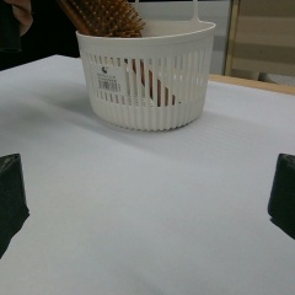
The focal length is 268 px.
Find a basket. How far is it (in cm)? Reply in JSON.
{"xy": [145, 74], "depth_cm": 26.4}
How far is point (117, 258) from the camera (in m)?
0.167
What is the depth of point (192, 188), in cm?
21.8
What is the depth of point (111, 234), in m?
0.184
